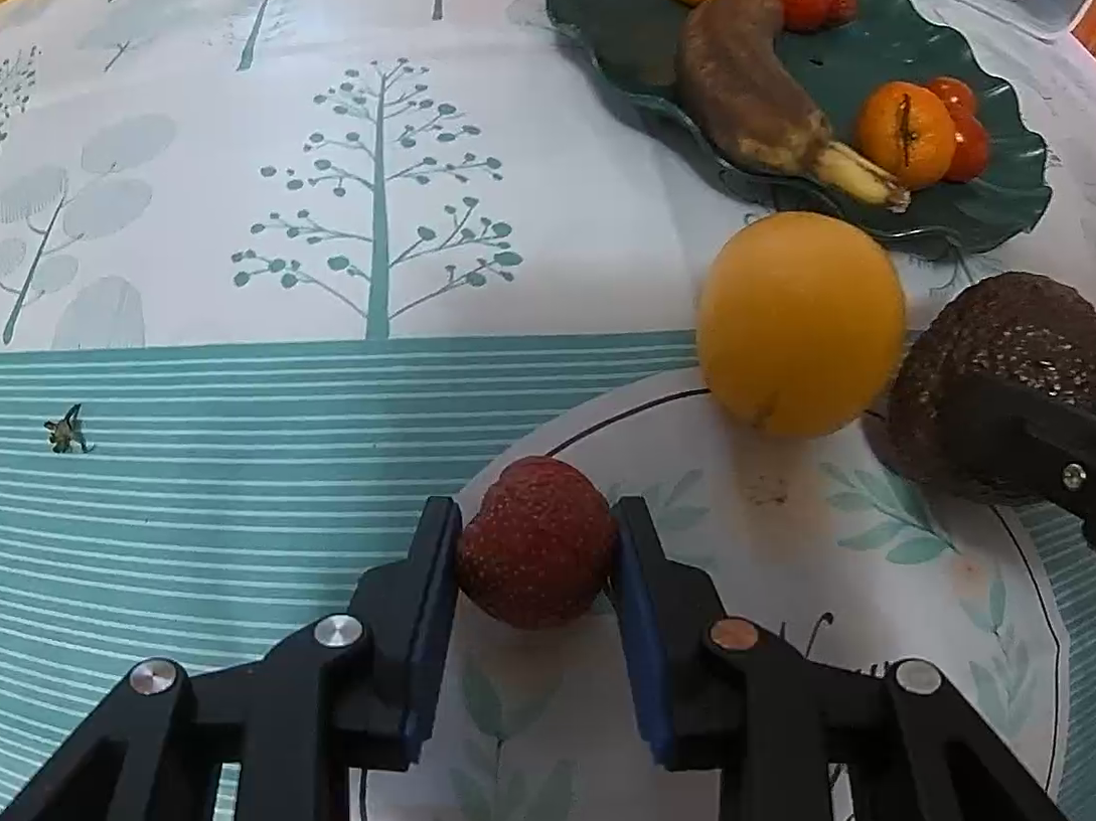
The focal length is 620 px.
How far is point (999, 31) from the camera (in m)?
0.34
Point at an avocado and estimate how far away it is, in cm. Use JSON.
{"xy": [1007, 344], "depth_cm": 11.2}
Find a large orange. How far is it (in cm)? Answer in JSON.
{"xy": [798, 324], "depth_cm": 12.0}
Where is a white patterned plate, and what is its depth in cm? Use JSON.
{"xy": [898, 610], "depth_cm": 12.8}
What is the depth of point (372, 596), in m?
0.09
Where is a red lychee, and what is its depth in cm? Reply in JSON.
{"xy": [534, 552], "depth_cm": 10.0}
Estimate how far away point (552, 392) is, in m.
0.15
